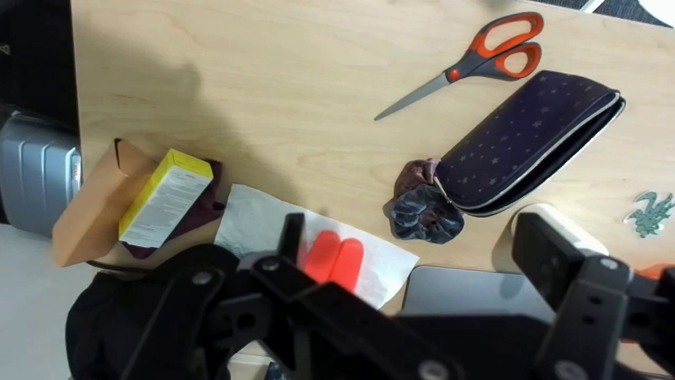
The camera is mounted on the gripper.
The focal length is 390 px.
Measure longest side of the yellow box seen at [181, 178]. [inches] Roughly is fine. 5 in.
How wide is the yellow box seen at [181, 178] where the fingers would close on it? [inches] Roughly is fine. 2 in.
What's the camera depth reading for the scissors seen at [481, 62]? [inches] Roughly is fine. 18 in.
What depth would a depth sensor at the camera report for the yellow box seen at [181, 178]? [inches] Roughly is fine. 18 in.
